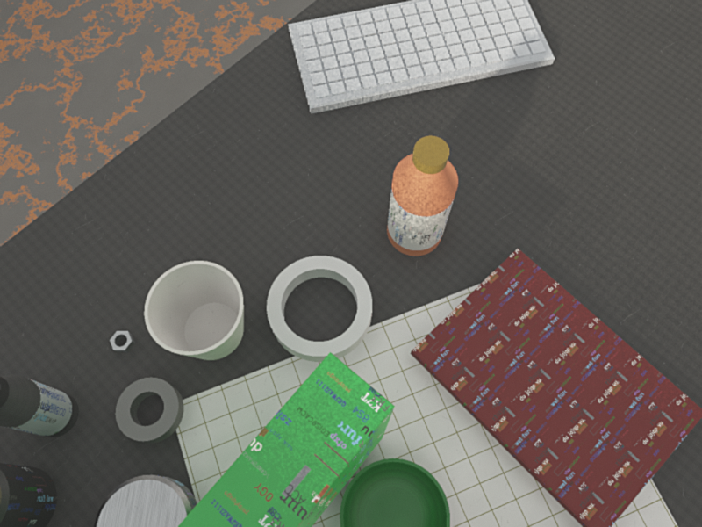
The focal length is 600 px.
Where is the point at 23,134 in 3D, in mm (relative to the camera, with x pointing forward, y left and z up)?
(1619, 885, 347)

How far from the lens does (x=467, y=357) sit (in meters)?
0.58

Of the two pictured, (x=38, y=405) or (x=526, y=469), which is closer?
(x=38, y=405)

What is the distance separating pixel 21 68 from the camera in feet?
5.59

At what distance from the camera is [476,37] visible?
2.402ft

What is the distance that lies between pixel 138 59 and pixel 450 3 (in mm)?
1237

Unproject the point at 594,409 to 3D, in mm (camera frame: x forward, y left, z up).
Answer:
(562, -228, -137)

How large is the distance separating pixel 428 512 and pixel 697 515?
243mm

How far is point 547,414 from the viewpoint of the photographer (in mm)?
561

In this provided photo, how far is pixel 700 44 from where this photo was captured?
2.438 feet

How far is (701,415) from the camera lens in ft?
1.83

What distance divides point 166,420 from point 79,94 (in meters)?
1.40

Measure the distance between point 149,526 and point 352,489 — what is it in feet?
0.57

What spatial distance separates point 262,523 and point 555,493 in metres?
0.30

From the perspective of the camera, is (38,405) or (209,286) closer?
(38,405)

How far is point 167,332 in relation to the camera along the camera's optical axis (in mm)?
563

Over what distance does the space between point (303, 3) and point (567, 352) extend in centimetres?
151.9

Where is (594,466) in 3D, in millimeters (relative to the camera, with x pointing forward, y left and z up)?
(543, -220, -184)

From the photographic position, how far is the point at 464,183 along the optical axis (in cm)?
67.2

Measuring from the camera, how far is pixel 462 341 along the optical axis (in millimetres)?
588
